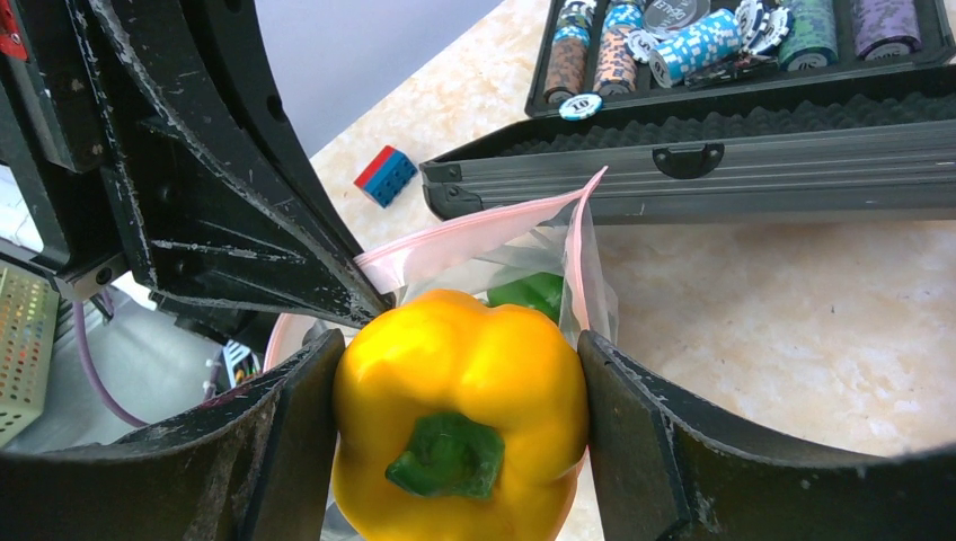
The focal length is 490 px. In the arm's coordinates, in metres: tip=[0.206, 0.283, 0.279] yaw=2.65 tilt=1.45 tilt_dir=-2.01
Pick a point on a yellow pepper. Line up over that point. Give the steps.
Yellow pepper: at (459, 395)
Spot straight below the gripper: (465, 341)
Error right in the image ≈ 0.009 m
Error up in the image ≈ -0.026 m
Image right, in the arm's axes = (cos(yaw), sin(yaw)) = (cos(2.65), sin(2.65)) = (-0.882, 0.472)
Image up, in the arm's axes = (-sin(yaw), cos(yaw)) = (-0.472, -0.882)
Move = error right × image right + error up × image up = 0.009 × (-0.882, 0.472) + (-0.026) × (-0.472, -0.882) = (0.004, 0.027) m
Goal = tip + move = (0.206, 0.283) + (0.004, 0.027) = (0.210, 0.310) m
Length of the move = √(0.004² + 0.027²) = 0.027 m
Lined up to begin with (within 0.02 m)? 0.027 ≥ 0.02, so no
